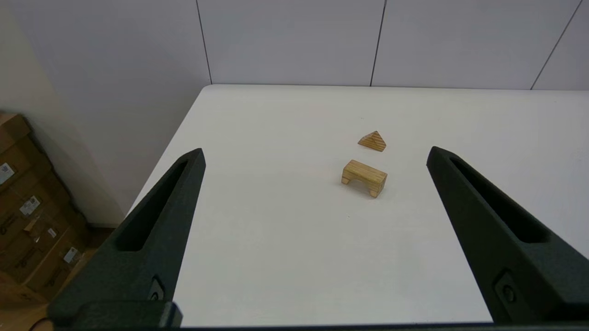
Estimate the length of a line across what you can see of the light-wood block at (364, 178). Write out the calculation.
True size: about 6.4 cm
Opposite edges: (343, 169), (383, 186)
Size in pixels = sqrt((383 - 343)^2 + (186 - 169)^2) = 43 px
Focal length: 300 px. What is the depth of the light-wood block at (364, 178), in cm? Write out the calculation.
Depth = focal length * true size / size in pixels = 300 * 6.4 / 43 = 44.7 cm
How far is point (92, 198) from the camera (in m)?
1.009
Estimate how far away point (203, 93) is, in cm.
68.7
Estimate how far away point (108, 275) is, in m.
0.066
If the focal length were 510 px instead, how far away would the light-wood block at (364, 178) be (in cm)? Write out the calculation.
Depth = focal length * true size / size in pixels = 510 * 6.4 / 43 = 75.9 cm
